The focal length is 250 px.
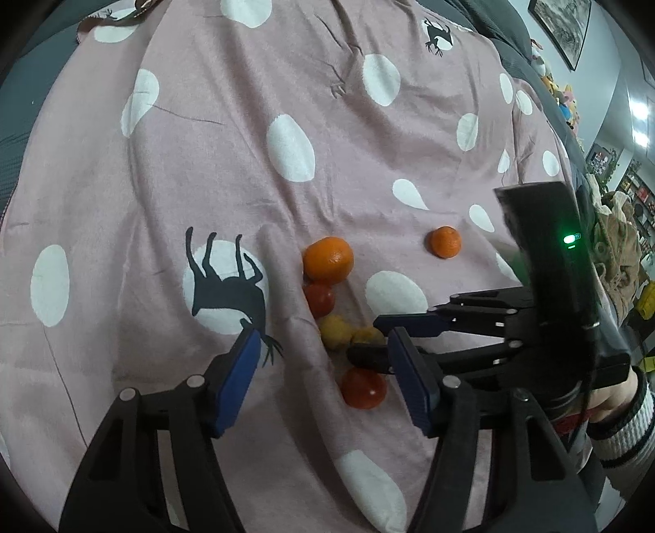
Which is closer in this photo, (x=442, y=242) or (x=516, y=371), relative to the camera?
(x=516, y=371)

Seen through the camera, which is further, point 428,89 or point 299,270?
point 428,89

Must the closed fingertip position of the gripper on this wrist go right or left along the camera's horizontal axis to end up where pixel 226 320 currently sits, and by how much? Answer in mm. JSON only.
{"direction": "left", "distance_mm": 71}

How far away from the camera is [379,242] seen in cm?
28.3

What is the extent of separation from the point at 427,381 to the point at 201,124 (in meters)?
0.228

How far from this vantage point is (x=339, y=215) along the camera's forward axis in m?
0.256

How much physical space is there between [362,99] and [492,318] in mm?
266

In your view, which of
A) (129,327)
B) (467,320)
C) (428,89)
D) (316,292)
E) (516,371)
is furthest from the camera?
(428,89)

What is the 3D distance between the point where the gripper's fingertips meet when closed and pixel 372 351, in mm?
36

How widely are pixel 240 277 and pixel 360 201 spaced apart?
15.6 centimetres

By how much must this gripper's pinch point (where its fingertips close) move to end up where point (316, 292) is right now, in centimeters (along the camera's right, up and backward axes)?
(-0.9, 1.6, -6.4)

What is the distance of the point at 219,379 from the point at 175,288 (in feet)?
0.326

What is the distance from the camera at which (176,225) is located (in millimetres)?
150

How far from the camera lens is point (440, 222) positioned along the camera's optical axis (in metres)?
0.313

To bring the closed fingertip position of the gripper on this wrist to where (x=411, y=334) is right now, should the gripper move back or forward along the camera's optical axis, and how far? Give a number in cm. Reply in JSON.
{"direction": "forward", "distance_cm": 4.2}

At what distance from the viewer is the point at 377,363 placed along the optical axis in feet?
0.466

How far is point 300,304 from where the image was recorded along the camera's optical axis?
163 millimetres

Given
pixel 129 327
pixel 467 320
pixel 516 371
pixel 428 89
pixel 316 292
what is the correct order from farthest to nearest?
pixel 428 89
pixel 316 292
pixel 467 320
pixel 129 327
pixel 516 371

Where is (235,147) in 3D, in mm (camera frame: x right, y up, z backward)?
(-79, 103, -185)

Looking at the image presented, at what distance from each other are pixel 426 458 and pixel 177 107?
0.324 m

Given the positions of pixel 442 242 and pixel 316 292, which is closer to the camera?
pixel 316 292

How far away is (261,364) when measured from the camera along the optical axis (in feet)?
0.532

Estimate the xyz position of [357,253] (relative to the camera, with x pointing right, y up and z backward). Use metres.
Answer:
(0.031, 0.016, -0.264)

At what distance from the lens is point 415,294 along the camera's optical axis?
0.798 ft

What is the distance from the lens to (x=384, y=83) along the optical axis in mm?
241

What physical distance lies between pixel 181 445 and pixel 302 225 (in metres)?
0.211

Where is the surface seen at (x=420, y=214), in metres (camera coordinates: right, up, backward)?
(0.117, 0.068, -0.299)
